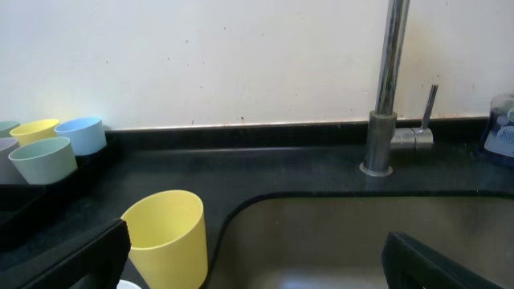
Prompt: how much to move the arm left or right and up or down so it lines up with the yellow cup at 165,233
A) right: 9.5cm / down: 13.1cm
B) left: 9.5cm / up: 13.1cm
C) right: 9.5cm / up: 13.1cm
D) left: 9.5cm / down: 13.1cm
Response: D

Prompt: if the hand moves 49cm straight ahead, does it still fall short of the faucet at 392,80
A) No
B) Yes
Response: A

Prompt: How much does the wrist need to advance for the fingertips to be even with the yellow cup at 165,233?
A) 23.3cm
B) 6.2cm
C) 3.2cm
D) 12.0cm
Response: D

Prompt: Which direction, left or right, aligns the end effector with the faucet at 392,80?
A) left
B) right
Response: B

